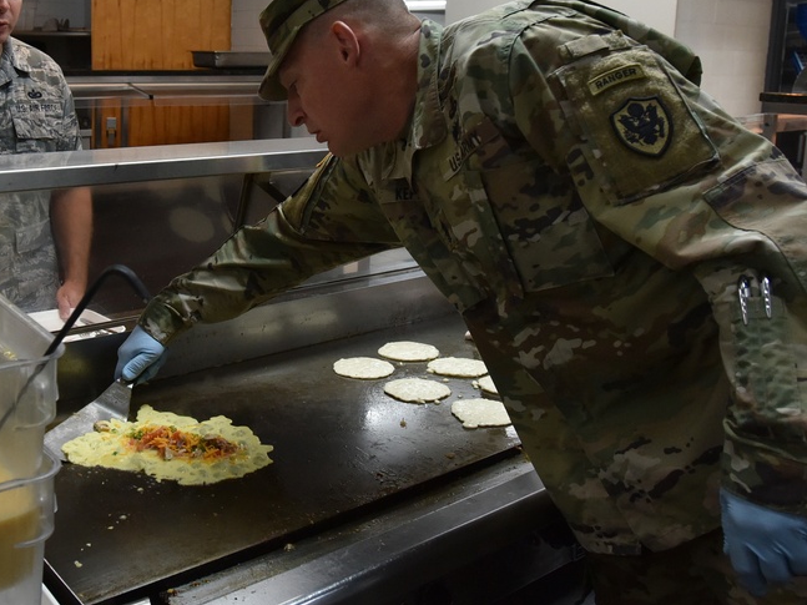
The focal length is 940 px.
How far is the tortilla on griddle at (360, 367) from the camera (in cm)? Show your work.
Edges: (333, 368), (395, 368)
Real size ≈ 13.8 cm
Size in pixels = 395 - 333 = 62 px
Depth = focal length * real size / size in pixels = 940 * 13.8 / 62 = 209.2 cm
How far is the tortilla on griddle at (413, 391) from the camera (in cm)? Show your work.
Edges: (383, 386), (450, 394)
Real size ≈ 14.1 cm
Size in pixels = sqrt((450 - 383)^2 + (394 - 386)^2) = 67 px
Depth = focal length * real size / size in pixels = 940 * 14.1 / 67 = 197.8 cm
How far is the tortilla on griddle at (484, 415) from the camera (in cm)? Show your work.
Edges: (452, 414), (506, 411)
Real size ≈ 10.9 cm
Size in pixels = sqrt((506 - 452)^2 + (414 - 411)^2) = 54 px
Depth = focal length * real size / size in pixels = 940 * 10.9 / 54 = 189.7 cm
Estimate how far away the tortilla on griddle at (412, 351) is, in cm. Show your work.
Edges: (377, 351), (439, 351)
Real size ≈ 14.5 cm
Size in pixels = 439 - 377 = 62 px
Depth = focal length * real size / size in pixels = 940 * 14.5 / 62 = 219.8 cm
